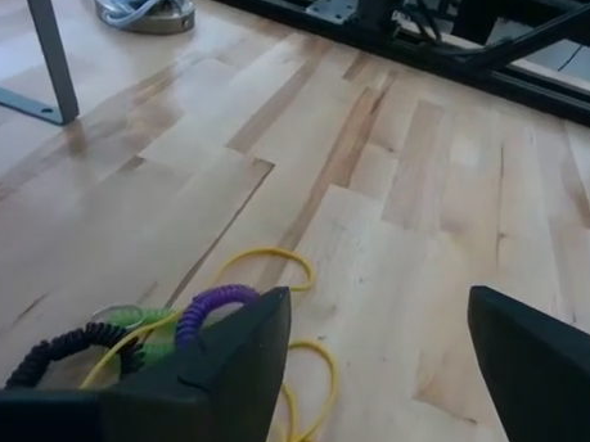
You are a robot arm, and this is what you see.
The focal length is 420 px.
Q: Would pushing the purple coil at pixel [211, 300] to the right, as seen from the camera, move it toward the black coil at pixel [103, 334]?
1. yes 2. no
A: 2
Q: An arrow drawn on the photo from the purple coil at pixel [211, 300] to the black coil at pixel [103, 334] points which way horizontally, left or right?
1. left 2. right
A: 1
